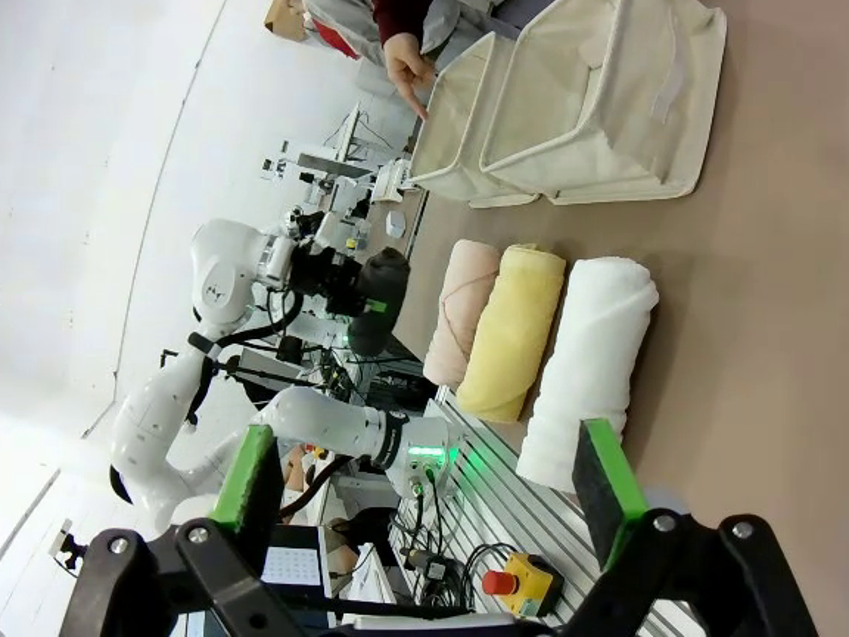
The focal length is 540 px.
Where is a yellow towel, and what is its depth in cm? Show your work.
Pixel: (518, 316)
Opposite edges: (486, 419), (538, 252)
Size in the image = √((538 − 486)² + (419 − 252)²) = 175 px
True size ≈ 20.7 cm
Distance = focal length × true size ÷ size in the image = 540 × 20.7 ÷ 175 = 63.9 cm
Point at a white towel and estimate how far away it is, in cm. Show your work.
Pixel: (612, 291)
Opposite edges: (558, 488), (623, 258)
Size in the image = √((623 − 558)² + (488 − 258)²) = 239 px
True size ≈ 20.9 cm
Distance = focal length × true size ÷ size in the image = 540 × 20.9 ÷ 239 = 47.2 cm
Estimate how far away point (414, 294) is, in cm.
118.5
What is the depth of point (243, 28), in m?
4.082
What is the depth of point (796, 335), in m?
0.325
